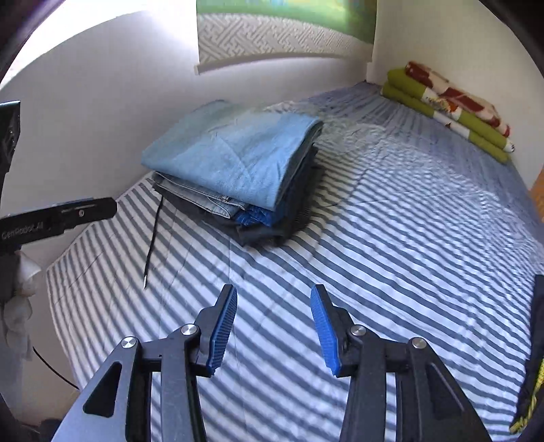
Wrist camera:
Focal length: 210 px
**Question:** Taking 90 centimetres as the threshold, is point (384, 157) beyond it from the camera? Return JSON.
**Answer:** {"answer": false}

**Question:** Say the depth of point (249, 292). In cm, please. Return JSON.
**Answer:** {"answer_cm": 24.8}

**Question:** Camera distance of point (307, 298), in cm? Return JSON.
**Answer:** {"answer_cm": 24.2}

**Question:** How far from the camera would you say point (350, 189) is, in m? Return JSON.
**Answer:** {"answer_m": 0.354}

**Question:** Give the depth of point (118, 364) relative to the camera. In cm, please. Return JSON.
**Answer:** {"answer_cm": 5.0}

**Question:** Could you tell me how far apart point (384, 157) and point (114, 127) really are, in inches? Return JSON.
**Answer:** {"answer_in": 23.3}

